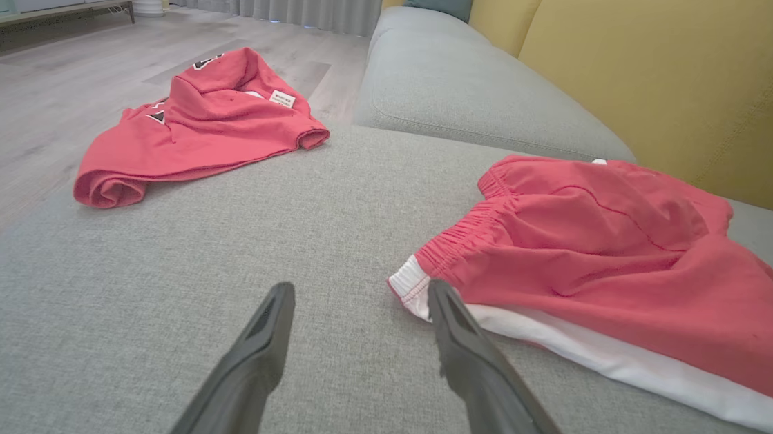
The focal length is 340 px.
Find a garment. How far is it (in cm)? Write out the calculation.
Position in the image: (182, 139)
Edges: (84, 157), (295, 92)
Size in pixels = sqrt((295 - 84)^2 + (157 - 92)^2) = 221 px
True size ≈ 22.1 cm
Depth = focal length * true size / size in pixels = 340 * 22.1 / 221 = 34.0 cm
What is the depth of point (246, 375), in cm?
7.3
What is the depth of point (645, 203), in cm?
22.4
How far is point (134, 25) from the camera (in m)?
2.28
